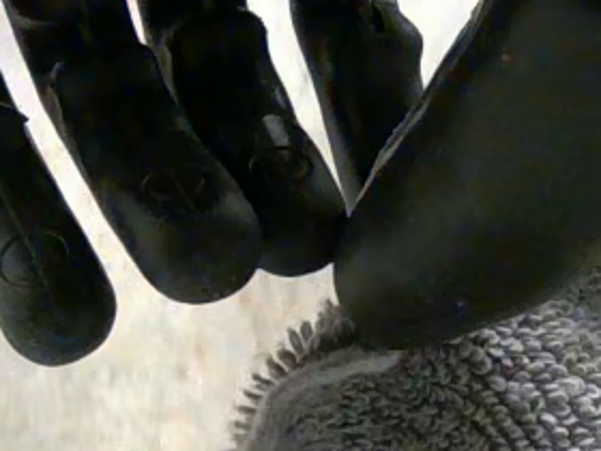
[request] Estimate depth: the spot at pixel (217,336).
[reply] Depth: 69.0 centimeters.
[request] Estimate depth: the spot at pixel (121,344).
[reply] Depth: 67.3 centimeters.
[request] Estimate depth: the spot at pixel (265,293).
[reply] Depth: 71.6 centimeters.
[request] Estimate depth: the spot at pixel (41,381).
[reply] Depth: 65.2 centimeters.
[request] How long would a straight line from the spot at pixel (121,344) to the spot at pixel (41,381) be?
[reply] My estimate is 6.8 centimeters.
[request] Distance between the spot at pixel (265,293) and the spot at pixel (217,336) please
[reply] About 5.7 centimeters apart.
